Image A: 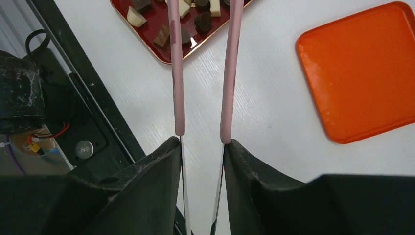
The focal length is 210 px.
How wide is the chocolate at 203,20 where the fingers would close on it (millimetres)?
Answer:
Roughly 27 mm.
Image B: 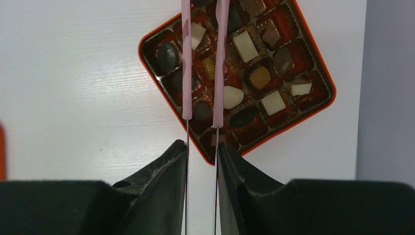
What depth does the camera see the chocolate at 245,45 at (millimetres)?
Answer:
Roughly 273 mm.
